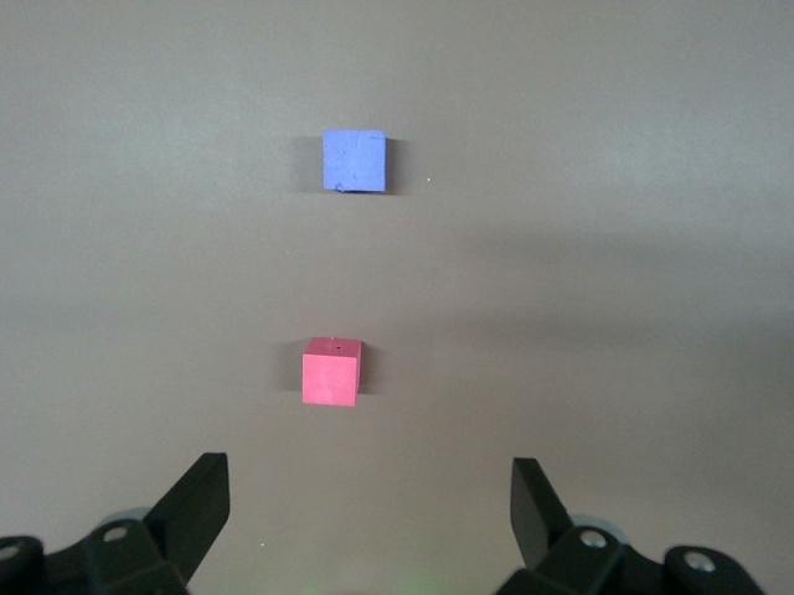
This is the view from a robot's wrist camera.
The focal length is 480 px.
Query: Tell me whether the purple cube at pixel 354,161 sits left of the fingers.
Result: Yes.
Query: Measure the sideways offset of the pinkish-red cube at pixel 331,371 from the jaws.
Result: 0.067 m left.
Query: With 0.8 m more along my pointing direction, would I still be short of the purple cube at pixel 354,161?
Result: No.
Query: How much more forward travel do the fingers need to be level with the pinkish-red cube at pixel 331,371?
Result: Around 0.368 m.
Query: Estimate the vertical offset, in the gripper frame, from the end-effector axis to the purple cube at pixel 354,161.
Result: 0.176 m up.
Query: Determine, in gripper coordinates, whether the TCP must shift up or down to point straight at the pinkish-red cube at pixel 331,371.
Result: Down.
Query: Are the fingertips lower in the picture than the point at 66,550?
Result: No.
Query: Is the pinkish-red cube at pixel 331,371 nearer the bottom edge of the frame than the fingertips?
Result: No.
